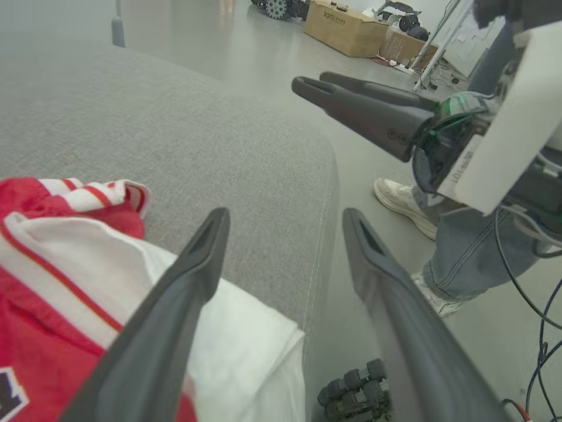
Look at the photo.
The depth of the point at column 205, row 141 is 28.4 cm.
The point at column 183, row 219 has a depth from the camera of 21.0 cm.
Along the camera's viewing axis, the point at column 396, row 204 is 87.4 cm out.
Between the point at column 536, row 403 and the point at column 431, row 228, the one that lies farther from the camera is the point at column 431, row 228.
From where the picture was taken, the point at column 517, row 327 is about 66.5 cm away.
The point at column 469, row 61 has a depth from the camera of 230.2 cm.
